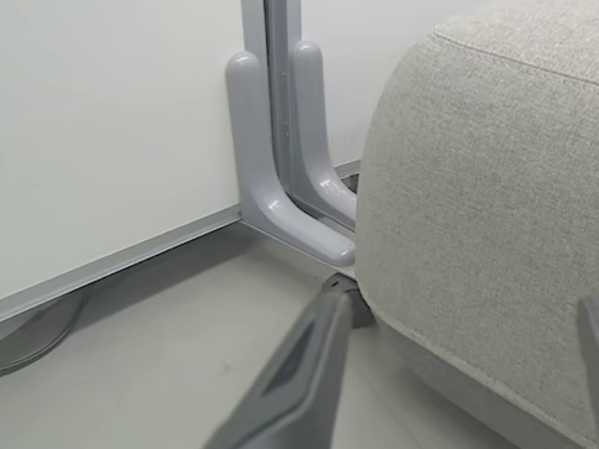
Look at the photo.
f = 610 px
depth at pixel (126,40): 57.2 centimeters.
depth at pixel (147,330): 66.0 centimeters.
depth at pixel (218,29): 62.0 centimeters.
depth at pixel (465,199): 36.2 centimeters.
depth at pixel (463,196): 36.3 centimeters.
